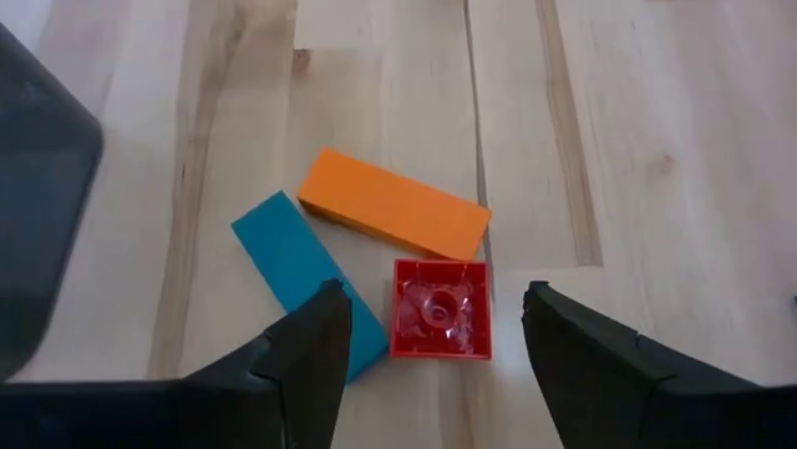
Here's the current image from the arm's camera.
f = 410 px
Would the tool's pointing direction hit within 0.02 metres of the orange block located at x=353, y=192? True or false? False.
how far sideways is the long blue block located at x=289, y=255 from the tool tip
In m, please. Left: 0.052 metres.
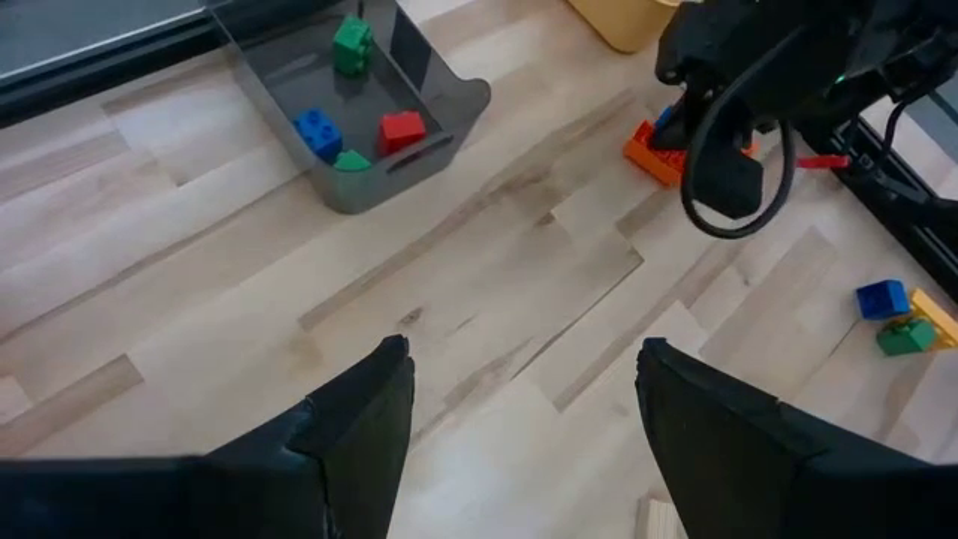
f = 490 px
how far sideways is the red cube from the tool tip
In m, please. Left: 0.076 metres.
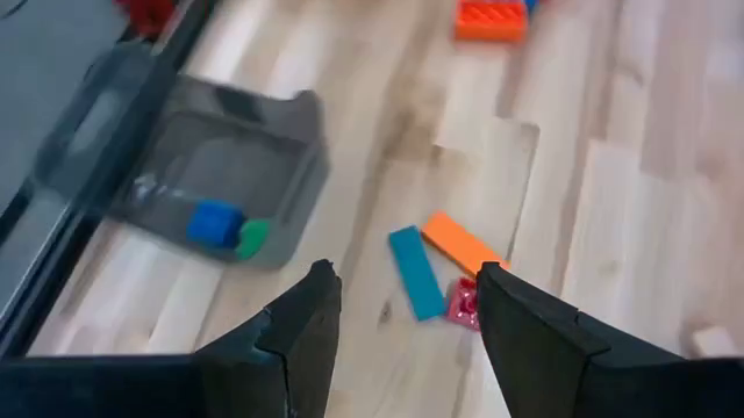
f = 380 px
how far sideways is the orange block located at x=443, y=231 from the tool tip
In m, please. Right: 0.044 metres.
